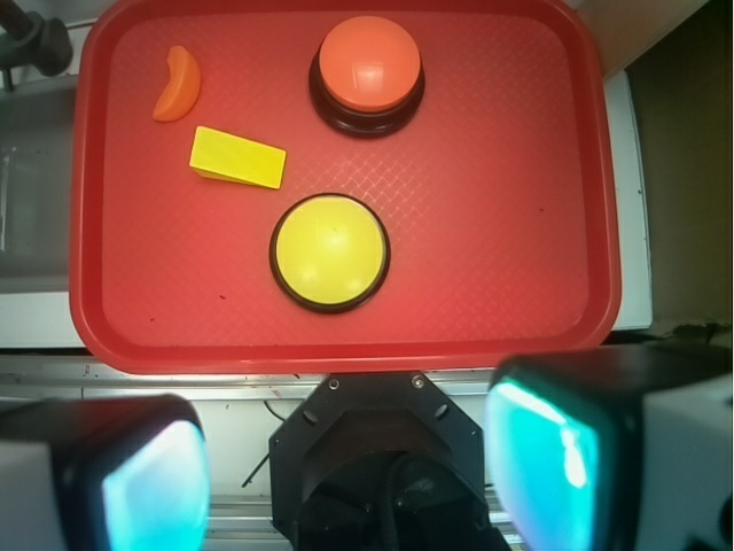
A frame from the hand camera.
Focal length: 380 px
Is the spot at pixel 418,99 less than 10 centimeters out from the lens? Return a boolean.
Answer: False
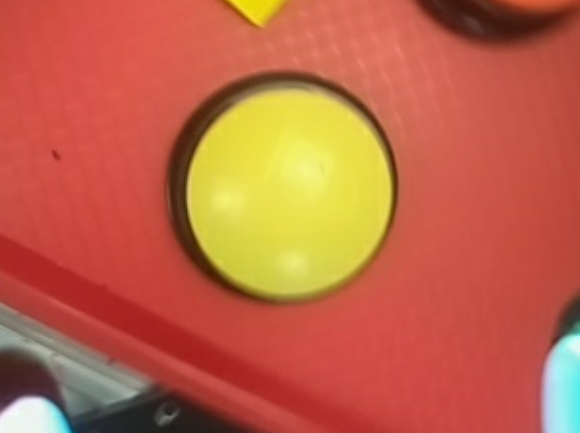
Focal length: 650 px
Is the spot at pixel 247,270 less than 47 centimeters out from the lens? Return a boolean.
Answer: True
